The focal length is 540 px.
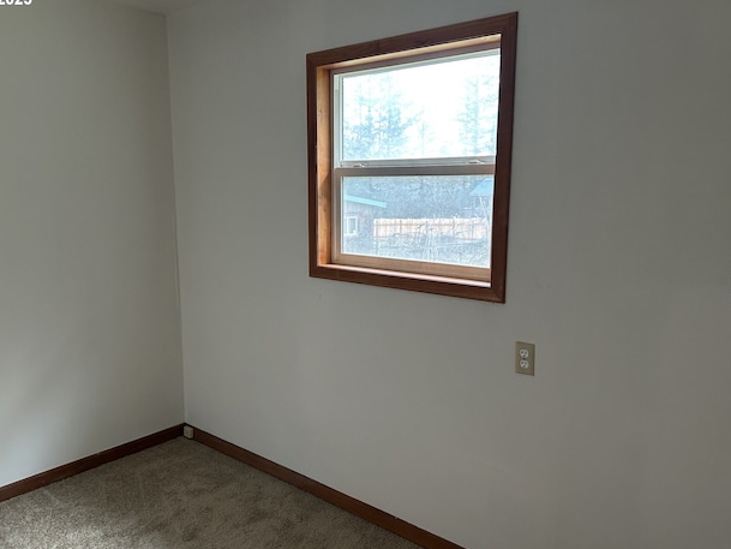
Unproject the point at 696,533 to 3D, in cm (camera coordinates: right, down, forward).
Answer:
(107, 84, 175)

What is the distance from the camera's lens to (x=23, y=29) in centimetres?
260

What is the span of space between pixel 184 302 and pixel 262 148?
1.19 meters

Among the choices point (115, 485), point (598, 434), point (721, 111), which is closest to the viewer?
point (721, 111)

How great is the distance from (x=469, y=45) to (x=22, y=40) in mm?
2139

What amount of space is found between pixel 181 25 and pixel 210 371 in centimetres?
203

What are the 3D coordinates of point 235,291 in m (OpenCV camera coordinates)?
(-0.74, 0.10, 3.06)

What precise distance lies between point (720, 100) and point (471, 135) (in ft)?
2.75

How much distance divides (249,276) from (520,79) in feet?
5.69

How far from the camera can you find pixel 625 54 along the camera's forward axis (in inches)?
67.5

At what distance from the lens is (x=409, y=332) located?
2338 mm

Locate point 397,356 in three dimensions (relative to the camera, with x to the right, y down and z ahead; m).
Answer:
(0.14, 0.36, 2.39)

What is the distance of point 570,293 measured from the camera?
1.90 metres

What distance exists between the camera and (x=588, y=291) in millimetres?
1863

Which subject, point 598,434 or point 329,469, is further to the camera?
point 329,469

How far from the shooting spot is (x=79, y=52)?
9.22 feet

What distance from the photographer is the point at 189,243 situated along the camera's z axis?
328cm

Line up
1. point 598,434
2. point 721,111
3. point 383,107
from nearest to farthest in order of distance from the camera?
1. point 721,111
2. point 598,434
3. point 383,107

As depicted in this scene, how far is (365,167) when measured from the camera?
247 cm

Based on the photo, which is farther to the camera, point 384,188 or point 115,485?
point 115,485

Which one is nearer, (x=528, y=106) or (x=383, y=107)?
(x=528, y=106)

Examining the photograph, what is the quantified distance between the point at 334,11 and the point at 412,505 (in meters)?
2.24

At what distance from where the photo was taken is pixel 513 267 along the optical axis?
6.63 ft
